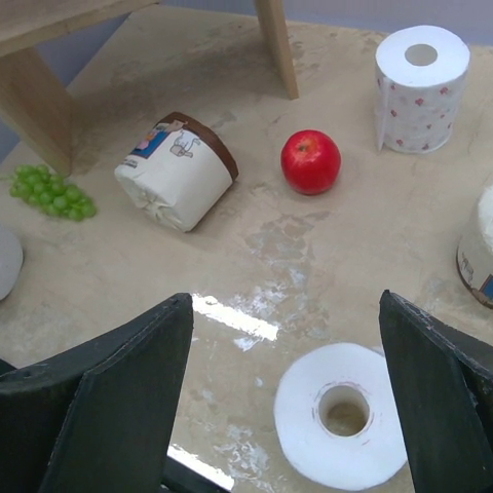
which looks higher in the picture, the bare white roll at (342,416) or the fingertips The fingertips.
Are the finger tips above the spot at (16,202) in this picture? No.
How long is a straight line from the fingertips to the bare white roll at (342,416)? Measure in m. 0.216 m.
